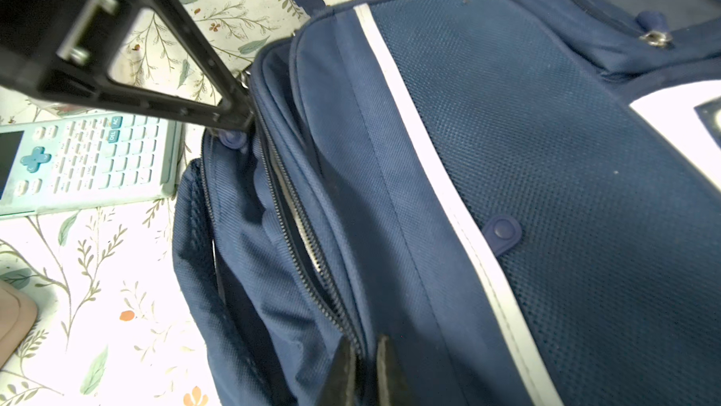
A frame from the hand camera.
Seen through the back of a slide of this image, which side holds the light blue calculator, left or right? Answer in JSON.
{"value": "right"}
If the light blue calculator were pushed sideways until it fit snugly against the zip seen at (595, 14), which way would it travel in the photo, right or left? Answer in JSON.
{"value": "right"}
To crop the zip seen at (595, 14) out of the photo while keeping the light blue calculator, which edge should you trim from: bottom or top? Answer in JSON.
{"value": "top"}
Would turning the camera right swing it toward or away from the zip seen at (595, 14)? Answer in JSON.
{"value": "toward"}
